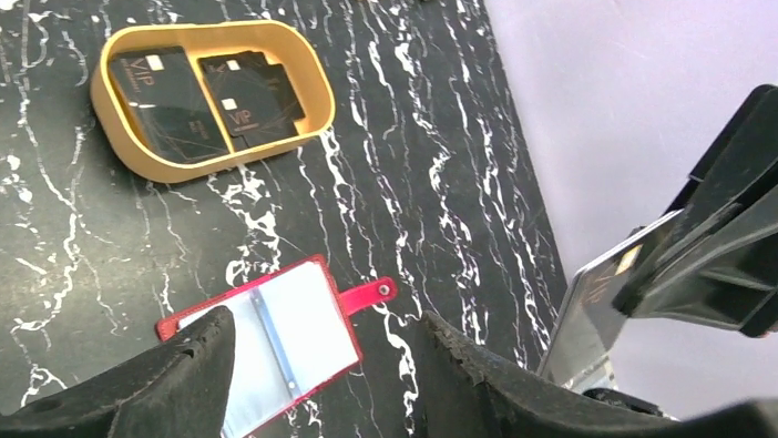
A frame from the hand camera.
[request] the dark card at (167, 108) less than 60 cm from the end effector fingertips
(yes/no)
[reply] yes
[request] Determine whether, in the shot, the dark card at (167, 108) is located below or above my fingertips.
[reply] above
